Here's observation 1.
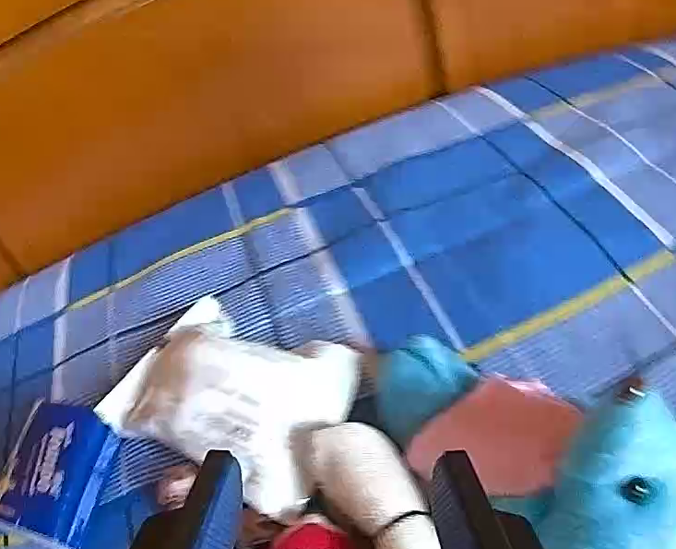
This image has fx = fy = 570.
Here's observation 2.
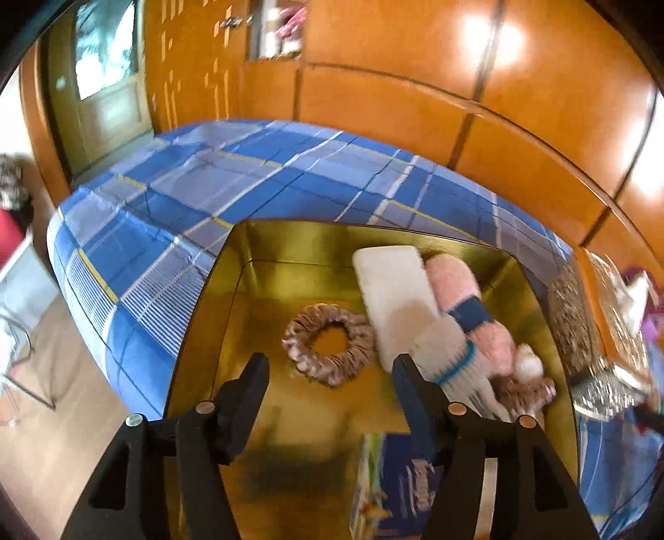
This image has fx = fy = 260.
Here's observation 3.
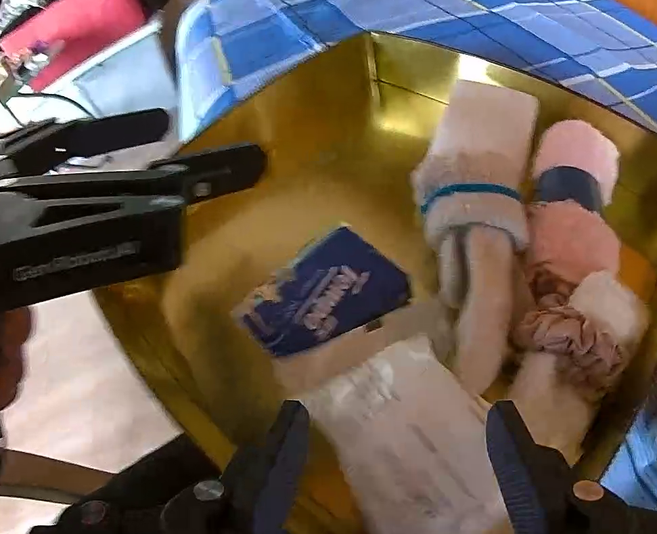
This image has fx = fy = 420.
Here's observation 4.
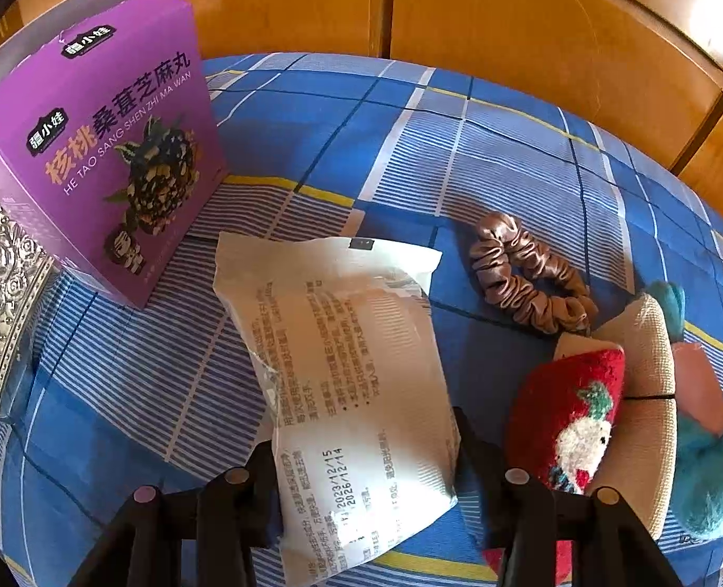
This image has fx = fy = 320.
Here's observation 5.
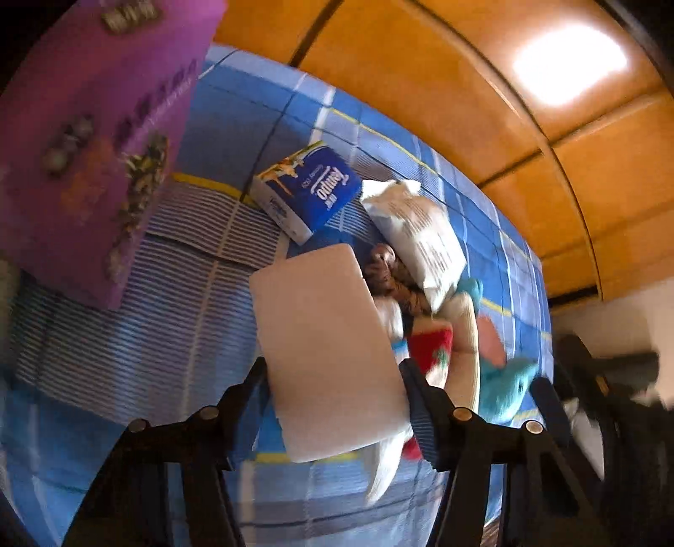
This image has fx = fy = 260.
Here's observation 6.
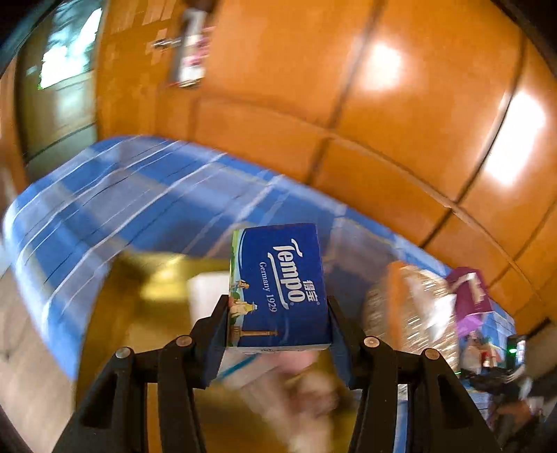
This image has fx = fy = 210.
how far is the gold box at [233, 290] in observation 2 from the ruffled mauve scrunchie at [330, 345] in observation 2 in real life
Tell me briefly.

About 0.093 meters apart.

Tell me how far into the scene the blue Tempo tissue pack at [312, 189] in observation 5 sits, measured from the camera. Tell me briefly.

Estimated at 0.162 meters.

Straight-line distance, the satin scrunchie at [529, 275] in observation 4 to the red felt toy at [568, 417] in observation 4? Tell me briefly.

Around 0.082 meters.

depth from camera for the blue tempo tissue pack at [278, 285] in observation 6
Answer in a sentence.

The depth is 0.105 meters.

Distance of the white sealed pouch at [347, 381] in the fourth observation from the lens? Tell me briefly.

0.091 meters from the camera.

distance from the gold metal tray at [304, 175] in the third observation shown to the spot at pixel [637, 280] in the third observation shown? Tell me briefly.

Just about 0.226 meters.

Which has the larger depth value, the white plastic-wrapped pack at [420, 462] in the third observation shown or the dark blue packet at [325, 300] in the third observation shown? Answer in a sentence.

My answer is the dark blue packet.

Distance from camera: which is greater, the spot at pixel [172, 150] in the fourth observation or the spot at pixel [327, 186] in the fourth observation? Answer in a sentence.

The more distant is the spot at pixel [327, 186] in the fourth observation.

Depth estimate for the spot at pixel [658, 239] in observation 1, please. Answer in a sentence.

The spot at pixel [658, 239] in observation 1 sits about 0.284 meters away.

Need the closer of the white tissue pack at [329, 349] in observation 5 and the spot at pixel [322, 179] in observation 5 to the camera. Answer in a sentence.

The white tissue pack at [329, 349] in observation 5 is closest.

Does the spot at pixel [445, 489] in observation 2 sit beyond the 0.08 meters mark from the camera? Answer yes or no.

No.

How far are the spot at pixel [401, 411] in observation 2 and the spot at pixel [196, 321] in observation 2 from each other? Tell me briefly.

About 0.157 meters, straight-line.

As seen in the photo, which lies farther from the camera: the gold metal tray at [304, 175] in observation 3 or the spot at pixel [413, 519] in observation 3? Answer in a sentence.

The gold metal tray at [304, 175] in observation 3 is farther.

